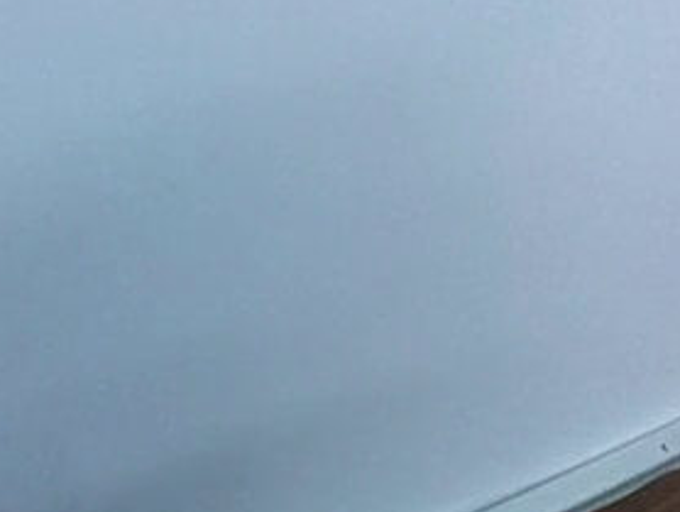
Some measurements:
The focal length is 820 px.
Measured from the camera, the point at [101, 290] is 25.6 cm away.
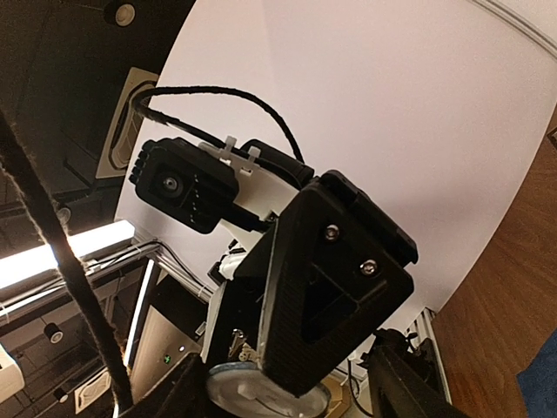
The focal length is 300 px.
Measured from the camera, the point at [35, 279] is 46.7 cm away.
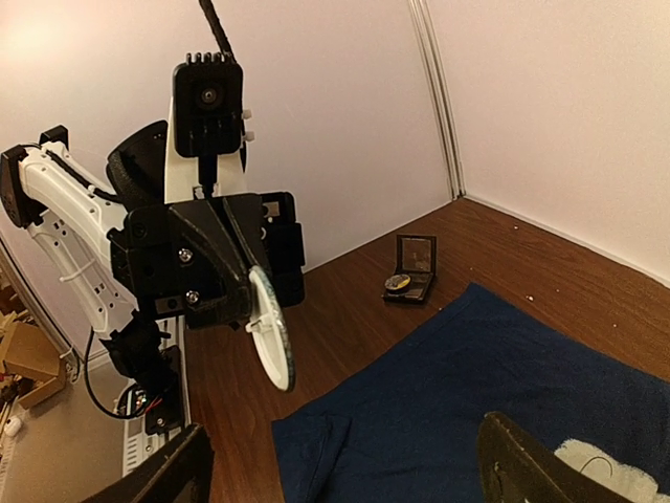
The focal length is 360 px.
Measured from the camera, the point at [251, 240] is 14.3 cm away.
